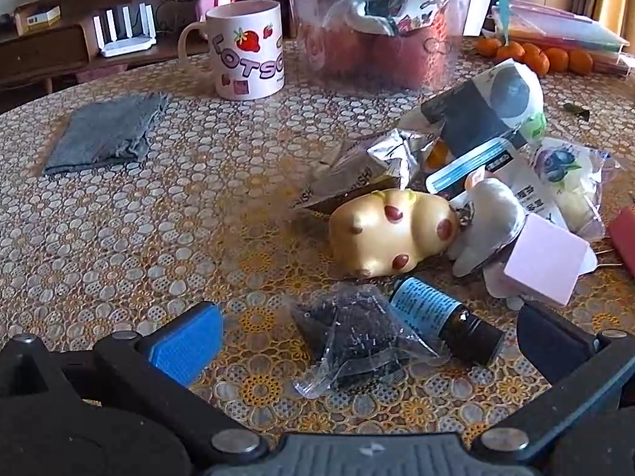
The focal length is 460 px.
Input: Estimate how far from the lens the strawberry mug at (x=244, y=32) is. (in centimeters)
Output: Its depth is about 43 centimeters.
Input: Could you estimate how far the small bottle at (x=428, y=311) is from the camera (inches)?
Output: 9 inches or so.
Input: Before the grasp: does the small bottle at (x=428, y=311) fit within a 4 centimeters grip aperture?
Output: yes
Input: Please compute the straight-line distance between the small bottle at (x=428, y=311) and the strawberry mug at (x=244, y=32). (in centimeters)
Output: Estimated: 34 centimeters.
